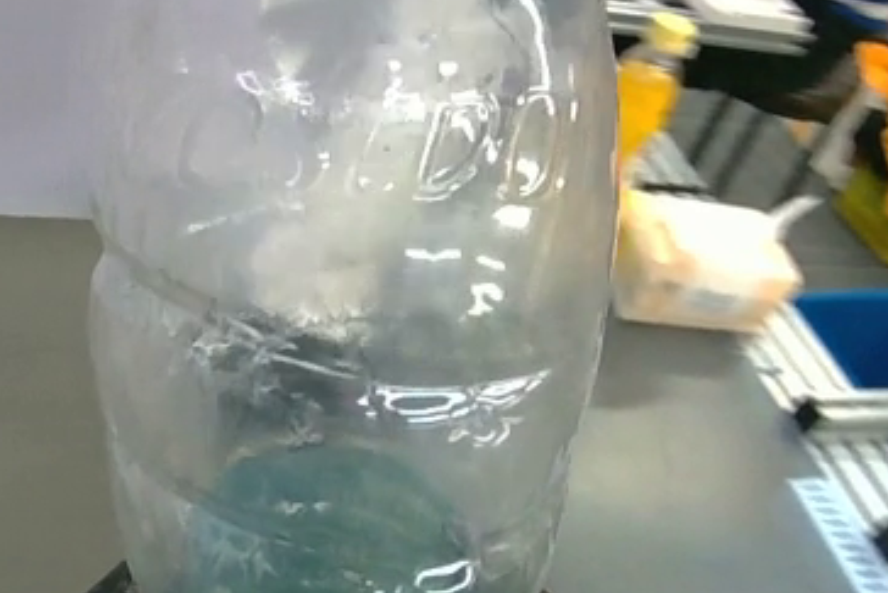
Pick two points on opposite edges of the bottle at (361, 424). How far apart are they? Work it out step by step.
Actual size ~ 4.6 cm
Opposite edges: (106, 424), (576, 424)
Apparent size = 576 - 106 = 470 px
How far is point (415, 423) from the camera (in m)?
0.082
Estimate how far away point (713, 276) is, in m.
0.783
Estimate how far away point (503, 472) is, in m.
0.087
